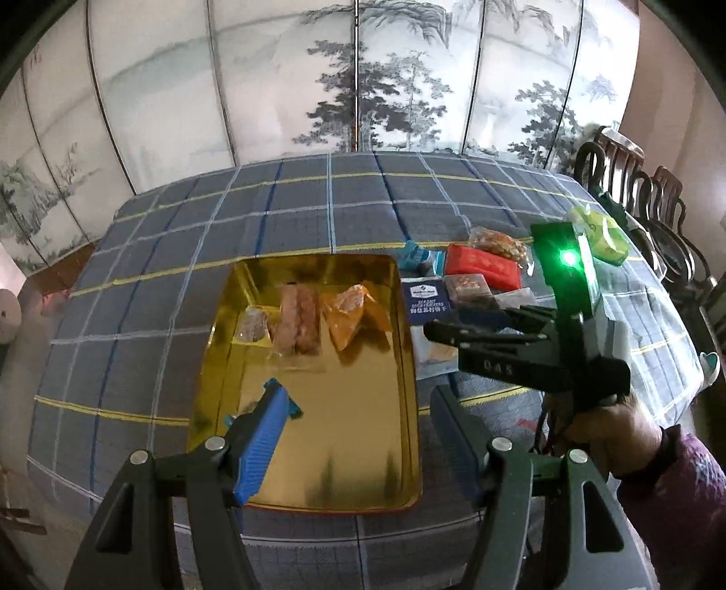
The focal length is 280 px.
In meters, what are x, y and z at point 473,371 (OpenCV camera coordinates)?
(0.077, 0.038, 0.172)

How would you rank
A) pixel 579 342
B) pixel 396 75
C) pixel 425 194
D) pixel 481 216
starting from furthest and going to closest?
pixel 396 75 > pixel 425 194 > pixel 481 216 > pixel 579 342

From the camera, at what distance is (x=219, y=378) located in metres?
0.235

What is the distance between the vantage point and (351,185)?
460 millimetres

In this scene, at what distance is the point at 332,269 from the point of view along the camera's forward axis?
29.8 centimetres

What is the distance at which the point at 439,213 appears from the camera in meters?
0.411

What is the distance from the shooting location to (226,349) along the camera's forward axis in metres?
0.253

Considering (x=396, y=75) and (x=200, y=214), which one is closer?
(x=200, y=214)

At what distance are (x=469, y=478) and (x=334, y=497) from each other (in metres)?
0.169

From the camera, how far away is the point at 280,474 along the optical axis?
0.203 m

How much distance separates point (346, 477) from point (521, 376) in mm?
157

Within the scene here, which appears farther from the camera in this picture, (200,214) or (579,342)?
(200,214)

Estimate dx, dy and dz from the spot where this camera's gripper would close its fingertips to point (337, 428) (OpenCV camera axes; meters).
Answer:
(-0.018, 0.065, 0.098)

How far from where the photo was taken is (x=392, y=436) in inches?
8.81

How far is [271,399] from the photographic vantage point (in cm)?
10.4

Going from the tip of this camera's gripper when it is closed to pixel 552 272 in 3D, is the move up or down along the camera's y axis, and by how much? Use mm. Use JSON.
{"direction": "up", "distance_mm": 58}

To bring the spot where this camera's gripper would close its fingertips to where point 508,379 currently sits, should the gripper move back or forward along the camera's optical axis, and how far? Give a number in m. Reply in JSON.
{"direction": "forward", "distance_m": 0.023}

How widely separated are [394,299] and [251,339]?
0.148m

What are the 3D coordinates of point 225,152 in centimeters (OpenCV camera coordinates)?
(-52.5, -63.8, 87.9)

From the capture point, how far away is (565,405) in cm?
13.4

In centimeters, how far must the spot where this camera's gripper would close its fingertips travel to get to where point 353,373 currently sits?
13.0

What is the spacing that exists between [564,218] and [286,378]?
1.858ft

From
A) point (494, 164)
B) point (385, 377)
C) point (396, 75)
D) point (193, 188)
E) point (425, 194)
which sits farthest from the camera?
point (396, 75)

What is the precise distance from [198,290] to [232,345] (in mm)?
115

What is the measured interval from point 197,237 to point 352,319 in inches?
12.38

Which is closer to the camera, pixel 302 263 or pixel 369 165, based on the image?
pixel 302 263

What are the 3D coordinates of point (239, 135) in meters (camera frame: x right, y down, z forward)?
(-0.453, -0.683, 0.839)
